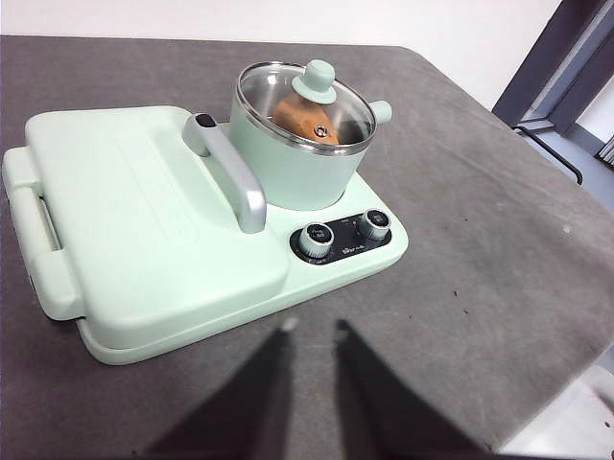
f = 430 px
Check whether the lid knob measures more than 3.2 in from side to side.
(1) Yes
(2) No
(2) No
